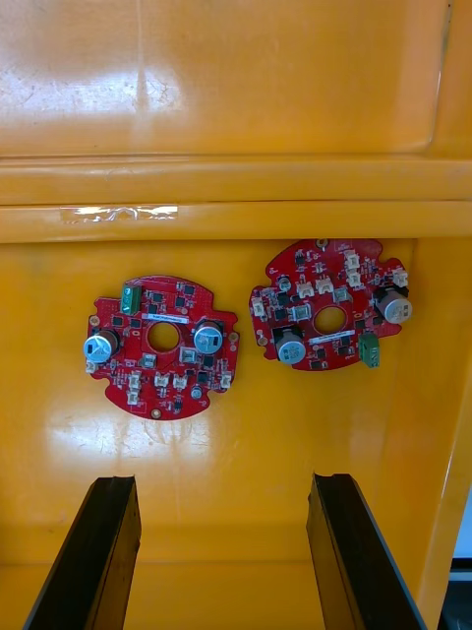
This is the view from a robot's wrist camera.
Mirror the photo across its vertical centre line. From the green terminal block seen at (369, 348), which way is the silver cylindrical component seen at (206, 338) now, left or right? right
If the silver cylindrical component is going to bump into the green terminal block seen at (369, 348) by moving sideways, it has to move which way in the picture, left or right? right
If only the right half of the picture were kept, would the part of the red circuit board seen at (157, 298) be cropped out? yes
For a narrow frame that holds only half the photo, left or right, which half should go in so the part of the red circuit board seen at (157, 298) is included? left
